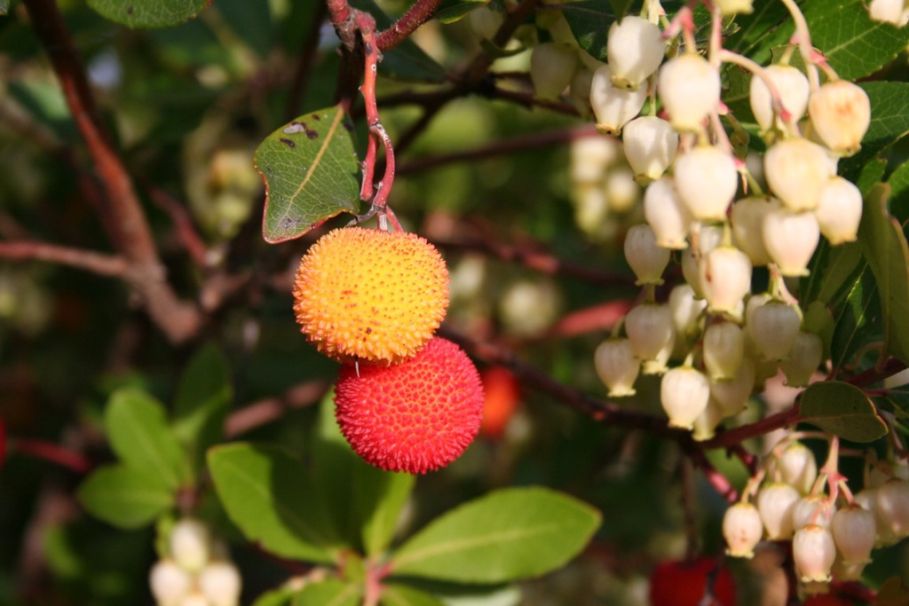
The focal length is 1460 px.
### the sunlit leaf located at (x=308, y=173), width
~1.5 cm

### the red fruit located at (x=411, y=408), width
~1.9 cm

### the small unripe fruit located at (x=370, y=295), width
~1.9 cm

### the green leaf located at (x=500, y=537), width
~1.5 cm

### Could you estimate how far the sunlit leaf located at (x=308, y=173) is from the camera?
~19.3 cm

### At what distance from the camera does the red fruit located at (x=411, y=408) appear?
~19.2 cm

